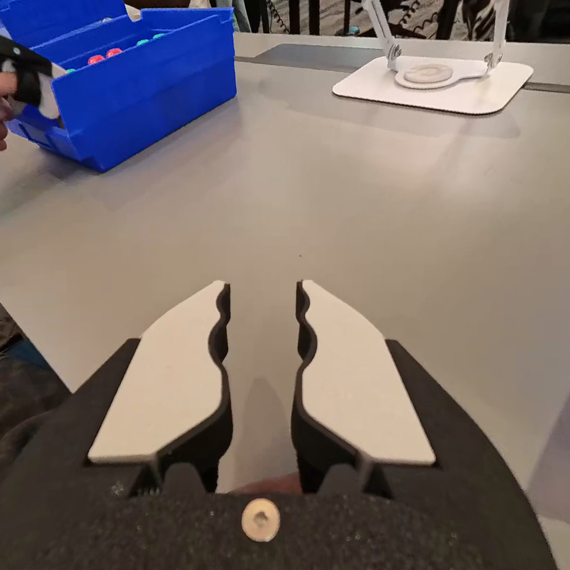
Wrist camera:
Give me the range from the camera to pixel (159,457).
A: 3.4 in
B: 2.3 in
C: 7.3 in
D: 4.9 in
B
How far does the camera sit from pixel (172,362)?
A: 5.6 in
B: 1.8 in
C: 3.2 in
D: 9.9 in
C
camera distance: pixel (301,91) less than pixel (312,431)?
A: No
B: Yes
A
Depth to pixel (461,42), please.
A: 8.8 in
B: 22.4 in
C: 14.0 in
B
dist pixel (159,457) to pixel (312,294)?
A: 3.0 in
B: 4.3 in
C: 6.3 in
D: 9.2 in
A
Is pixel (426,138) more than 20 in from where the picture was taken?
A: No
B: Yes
A
